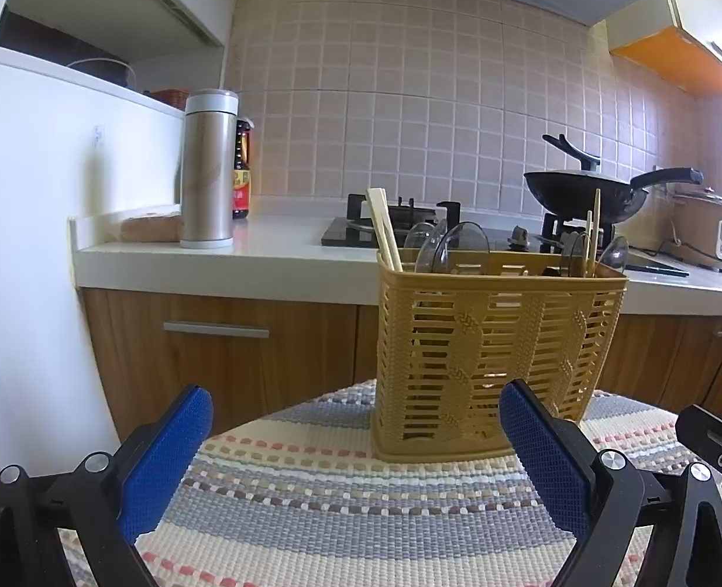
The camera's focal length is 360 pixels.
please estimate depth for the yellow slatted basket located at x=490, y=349 Its depth is about 21.7 centimetres.
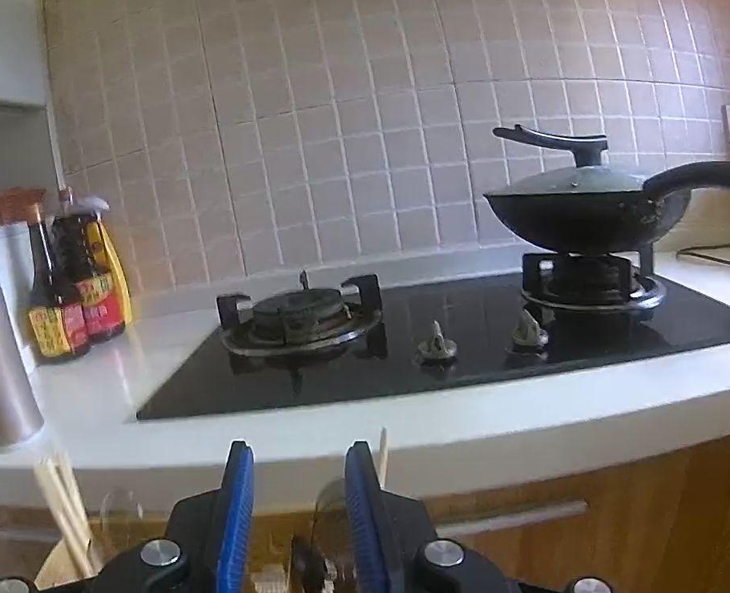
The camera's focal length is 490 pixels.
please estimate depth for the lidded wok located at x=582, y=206 Its depth is about 52.8 centimetres.
